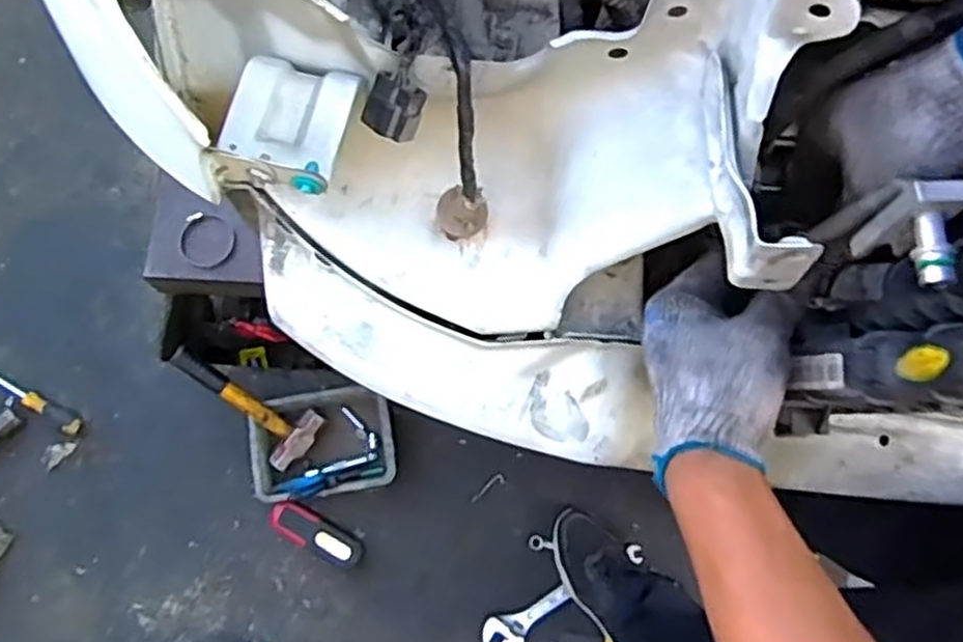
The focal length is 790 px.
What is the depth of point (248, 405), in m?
1.323
